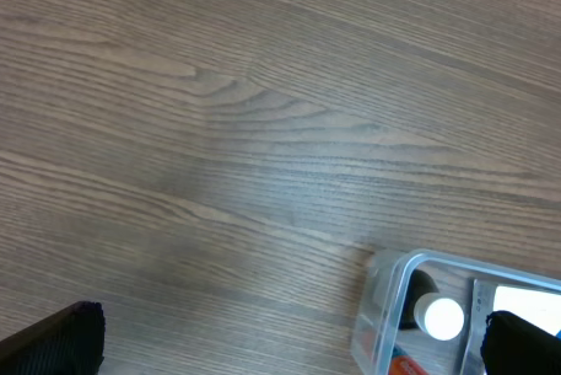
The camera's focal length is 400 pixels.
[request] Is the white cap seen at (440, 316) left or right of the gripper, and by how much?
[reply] Looks like 0.104 m right.
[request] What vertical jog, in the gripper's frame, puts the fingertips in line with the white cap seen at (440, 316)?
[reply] Move the gripper 0.135 m down.
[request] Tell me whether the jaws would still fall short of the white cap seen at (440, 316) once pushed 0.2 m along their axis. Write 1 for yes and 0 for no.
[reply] 0
